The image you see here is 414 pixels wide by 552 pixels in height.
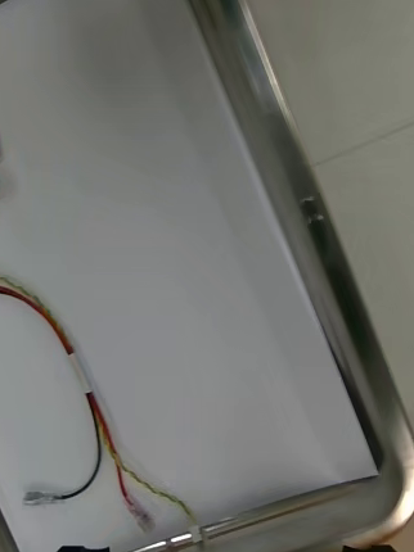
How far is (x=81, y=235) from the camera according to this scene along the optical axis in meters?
0.273

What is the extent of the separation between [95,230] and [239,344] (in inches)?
3.81

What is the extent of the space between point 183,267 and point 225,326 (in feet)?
0.125

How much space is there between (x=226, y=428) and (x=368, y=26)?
8.46 inches

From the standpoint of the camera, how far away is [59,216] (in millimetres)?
274

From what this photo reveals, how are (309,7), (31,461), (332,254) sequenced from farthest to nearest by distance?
(31,461)
(309,7)
(332,254)

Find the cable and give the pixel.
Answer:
(80, 372)

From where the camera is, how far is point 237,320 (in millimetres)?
265

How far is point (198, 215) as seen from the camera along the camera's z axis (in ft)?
0.868

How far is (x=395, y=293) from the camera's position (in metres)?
0.256

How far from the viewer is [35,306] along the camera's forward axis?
27.9 cm

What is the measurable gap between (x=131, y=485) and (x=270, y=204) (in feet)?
0.566

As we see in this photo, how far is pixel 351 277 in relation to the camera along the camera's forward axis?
0.225 metres

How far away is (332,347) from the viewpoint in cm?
25.7

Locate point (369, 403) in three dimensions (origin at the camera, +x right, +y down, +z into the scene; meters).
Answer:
(0.082, 0.064, 0.248)

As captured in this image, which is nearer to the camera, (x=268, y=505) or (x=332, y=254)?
(x=332, y=254)

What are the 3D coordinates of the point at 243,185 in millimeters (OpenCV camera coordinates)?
(19, -45, 261)

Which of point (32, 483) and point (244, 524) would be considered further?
point (32, 483)
